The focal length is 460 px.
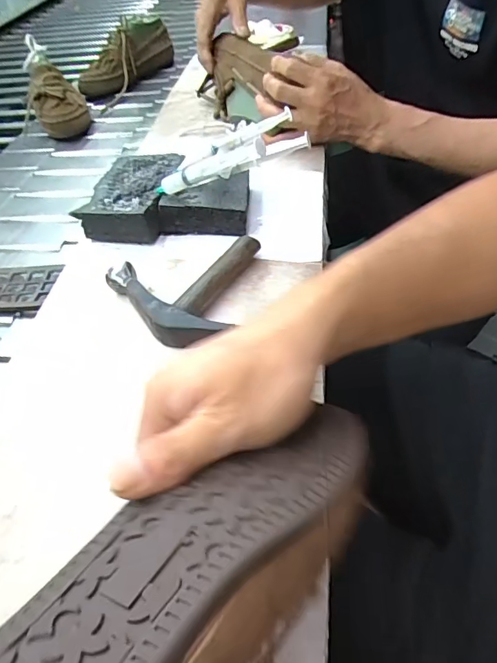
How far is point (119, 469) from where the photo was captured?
8.19 inches

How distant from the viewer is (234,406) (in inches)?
8.72

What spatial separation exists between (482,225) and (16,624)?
30.5 cm

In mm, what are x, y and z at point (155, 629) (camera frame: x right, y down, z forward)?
(-31, 100, 156)

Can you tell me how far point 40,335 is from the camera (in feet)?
1.529

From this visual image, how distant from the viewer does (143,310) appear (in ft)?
1.235

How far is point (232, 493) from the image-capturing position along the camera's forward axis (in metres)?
0.209

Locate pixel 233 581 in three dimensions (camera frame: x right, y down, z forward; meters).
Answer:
(-0.005, 0.093, 0.173)

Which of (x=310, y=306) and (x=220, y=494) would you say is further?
(x=310, y=306)

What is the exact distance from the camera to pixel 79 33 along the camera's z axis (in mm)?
1475

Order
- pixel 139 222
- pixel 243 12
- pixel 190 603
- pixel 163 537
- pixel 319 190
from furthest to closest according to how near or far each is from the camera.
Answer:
pixel 243 12
pixel 319 190
pixel 139 222
pixel 163 537
pixel 190 603

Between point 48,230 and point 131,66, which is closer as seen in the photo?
point 48,230

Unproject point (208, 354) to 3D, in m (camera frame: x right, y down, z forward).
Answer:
(-0.020, 0.012, 0.236)

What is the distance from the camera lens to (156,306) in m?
0.372

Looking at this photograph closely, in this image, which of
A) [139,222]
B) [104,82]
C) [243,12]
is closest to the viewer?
[139,222]

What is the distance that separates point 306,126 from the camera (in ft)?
1.868

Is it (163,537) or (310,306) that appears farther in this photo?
(310,306)

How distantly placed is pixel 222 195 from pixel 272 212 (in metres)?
0.183

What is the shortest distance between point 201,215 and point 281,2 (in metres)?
0.593

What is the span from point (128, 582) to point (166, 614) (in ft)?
0.073

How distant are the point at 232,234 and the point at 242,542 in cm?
33.6

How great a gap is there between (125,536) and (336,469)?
0.101 metres

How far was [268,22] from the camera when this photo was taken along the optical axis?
947 millimetres
